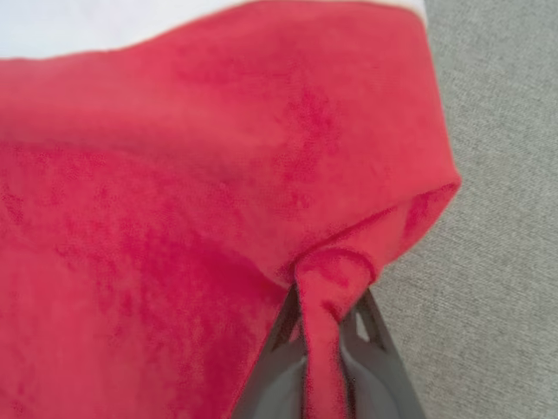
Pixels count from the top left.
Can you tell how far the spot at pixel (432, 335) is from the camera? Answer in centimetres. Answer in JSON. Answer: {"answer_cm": 14.7}
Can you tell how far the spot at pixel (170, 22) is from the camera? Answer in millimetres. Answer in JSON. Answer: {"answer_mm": 173}
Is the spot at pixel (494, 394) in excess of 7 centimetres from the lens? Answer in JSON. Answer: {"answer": true}
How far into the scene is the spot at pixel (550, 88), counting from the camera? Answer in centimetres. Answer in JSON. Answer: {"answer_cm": 17.6}
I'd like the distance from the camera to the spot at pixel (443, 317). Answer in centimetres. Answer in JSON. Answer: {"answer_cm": 14.8}
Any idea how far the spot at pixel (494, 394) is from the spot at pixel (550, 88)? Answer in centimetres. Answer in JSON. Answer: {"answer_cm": 13.1}
